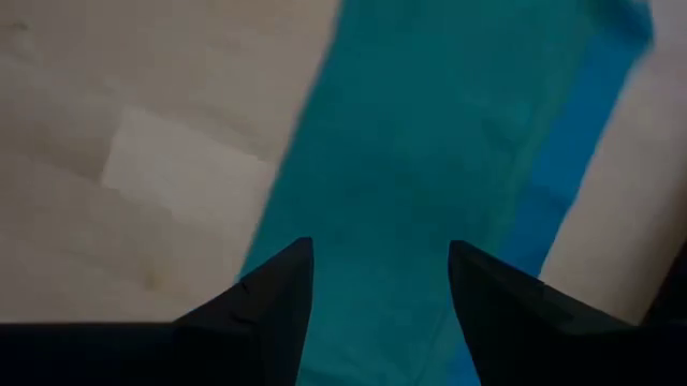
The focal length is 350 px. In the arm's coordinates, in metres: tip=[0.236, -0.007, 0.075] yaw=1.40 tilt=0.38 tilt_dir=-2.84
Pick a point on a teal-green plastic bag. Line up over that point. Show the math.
Teal-green plastic bag: pixel (447, 79)
Where the gripper would land: (399, 223)
Error right in the picture ~ 0.024 m
Error up in the picture ~ 0.077 m
Picture right, in the arm's axes = (cos(yaw), sin(yaw)) = (cos(1.40), sin(1.40)) = (0.170, 0.985)
Picture up, in the arm's axes = (-sin(yaw), cos(yaw)) = (-0.985, 0.170)
Move = error right * picture right + error up * picture up = 0.024 * (0.170, 0.985) + 0.077 * (-0.985, 0.170) = (-0.072, 0.037) m
Goal = tip + move = (0.236, -0.007) + (-0.072, 0.037) = (0.164, 0.030) m
Length of the move = sqrt((-0.072)**2 + 0.037**2) = 0.081 m
Lined up already (within 0.02 m)? 0.081 >= 0.02, so no
